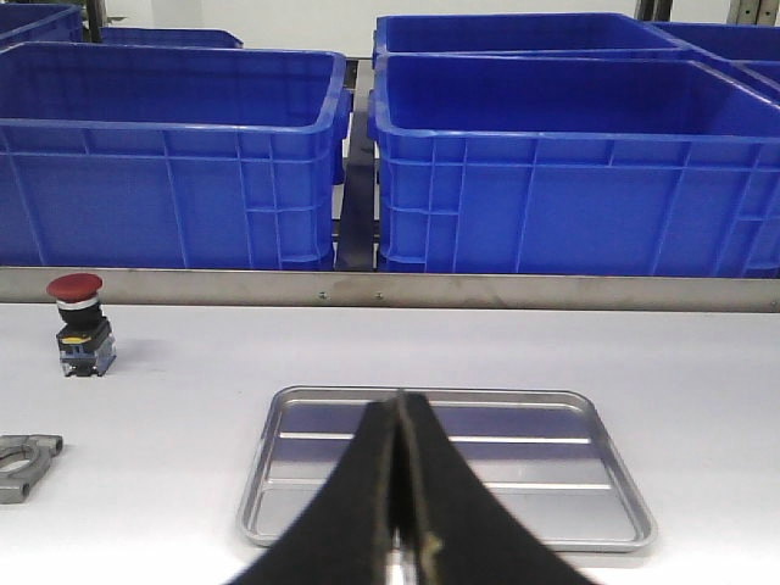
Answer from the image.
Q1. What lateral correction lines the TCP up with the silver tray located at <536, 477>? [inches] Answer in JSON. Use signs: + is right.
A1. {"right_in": 3.6}

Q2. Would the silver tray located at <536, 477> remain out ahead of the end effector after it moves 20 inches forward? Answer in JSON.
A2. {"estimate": false}

